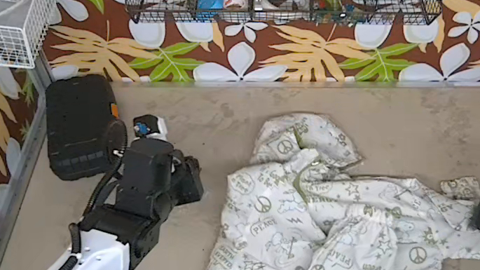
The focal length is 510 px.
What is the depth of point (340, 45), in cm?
118.0
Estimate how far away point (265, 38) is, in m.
1.174
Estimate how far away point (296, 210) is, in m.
0.890
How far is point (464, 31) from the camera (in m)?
1.160
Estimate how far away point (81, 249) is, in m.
0.559
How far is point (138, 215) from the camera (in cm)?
64.8
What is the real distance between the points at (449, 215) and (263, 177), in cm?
33.4
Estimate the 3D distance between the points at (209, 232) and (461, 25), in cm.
71.2
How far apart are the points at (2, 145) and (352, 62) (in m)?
0.801
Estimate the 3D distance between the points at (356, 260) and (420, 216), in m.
0.166
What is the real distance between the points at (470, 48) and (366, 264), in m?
0.626
